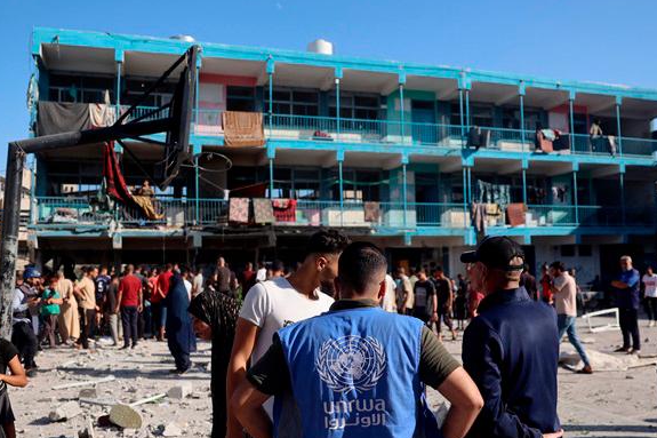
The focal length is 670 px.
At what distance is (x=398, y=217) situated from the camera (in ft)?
80.9

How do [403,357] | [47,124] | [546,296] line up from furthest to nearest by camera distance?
1. [47,124]
2. [546,296]
3. [403,357]

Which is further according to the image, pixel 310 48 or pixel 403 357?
pixel 310 48

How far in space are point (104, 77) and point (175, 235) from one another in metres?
6.46

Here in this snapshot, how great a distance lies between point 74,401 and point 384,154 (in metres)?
17.9

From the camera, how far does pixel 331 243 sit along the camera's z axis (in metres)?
2.99

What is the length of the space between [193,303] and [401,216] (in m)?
21.4

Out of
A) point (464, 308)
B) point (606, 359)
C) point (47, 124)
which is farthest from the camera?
point (47, 124)

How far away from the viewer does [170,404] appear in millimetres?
8668

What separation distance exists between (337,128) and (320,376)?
22.5m

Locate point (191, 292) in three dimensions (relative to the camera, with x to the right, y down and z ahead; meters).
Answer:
(-3.26, 1.75, 16.13)

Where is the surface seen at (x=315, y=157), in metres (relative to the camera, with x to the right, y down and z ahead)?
(-0.46, -2.33, 25.20)

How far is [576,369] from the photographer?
10.1 meters

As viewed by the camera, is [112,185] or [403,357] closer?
[403,357]

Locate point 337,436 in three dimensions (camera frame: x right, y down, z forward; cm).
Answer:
(3, 67, 205)

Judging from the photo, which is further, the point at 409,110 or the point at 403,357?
the point at 409,110

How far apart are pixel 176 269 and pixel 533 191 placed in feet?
62.8

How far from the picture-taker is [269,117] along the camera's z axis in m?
24.4

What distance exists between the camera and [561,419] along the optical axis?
707 centimetres

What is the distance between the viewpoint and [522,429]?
2455mm

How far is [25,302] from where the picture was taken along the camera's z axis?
1193 centimetres

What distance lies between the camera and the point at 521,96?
26235mm

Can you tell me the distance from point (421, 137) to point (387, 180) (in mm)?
2132
